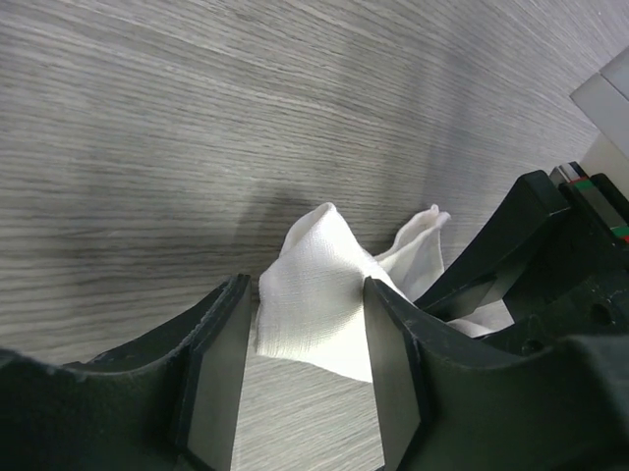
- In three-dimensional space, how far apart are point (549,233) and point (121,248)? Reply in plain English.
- About 0.164 m, straight-line.
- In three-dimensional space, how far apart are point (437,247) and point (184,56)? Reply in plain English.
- About 0.174 m, straight-line.
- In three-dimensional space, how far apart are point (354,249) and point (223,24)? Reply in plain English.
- About 0.095 m, straight-line.
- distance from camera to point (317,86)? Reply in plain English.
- Point (317,86) sits about 0.164 m away.
